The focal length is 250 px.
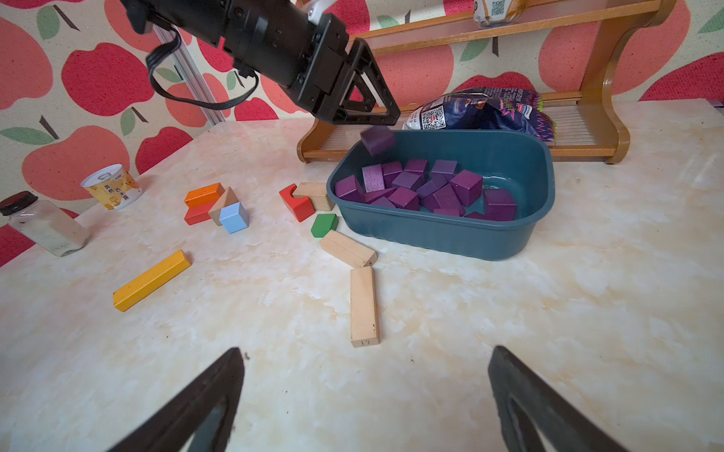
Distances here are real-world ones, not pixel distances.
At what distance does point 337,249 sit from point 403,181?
125 millimetres

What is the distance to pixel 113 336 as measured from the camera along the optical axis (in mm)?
307

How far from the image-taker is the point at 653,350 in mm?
190

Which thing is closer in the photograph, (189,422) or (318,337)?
(189,422)

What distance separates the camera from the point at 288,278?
0.313 m

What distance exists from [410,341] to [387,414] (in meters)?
0.056

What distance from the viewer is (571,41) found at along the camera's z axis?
44.6cm

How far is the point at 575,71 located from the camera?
0.469 m

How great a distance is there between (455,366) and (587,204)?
243 millimetres

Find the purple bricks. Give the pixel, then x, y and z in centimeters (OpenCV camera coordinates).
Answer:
(409, 183), at (6.2, -4.3, 34.3)

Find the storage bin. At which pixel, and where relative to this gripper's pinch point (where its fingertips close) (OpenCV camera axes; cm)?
(450,234), offset (8.8, -3.4, 16.3)

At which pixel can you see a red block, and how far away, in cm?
(296, 202), 37.5 cm

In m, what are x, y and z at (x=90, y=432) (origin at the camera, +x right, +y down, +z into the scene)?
(-0.253, 0.186, 0.235)

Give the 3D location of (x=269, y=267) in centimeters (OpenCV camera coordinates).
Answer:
(-12.4, 6.1, 33.2)

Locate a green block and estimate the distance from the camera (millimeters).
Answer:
(324, 225), 347 millimeters

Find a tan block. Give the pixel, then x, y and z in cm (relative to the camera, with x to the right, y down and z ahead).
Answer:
[347, 249], at (-1.9, 3.6, 30.7)

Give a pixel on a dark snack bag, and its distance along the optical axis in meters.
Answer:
(482, 107), 0.350 meters

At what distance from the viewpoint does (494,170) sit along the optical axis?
348 millimetres

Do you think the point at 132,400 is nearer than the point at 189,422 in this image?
No

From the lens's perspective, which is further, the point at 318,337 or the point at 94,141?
the point at 94,141

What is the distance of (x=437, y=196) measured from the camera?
0.316 meters

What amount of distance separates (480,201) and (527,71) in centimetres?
33.6

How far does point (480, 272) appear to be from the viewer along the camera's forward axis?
26.5 cm
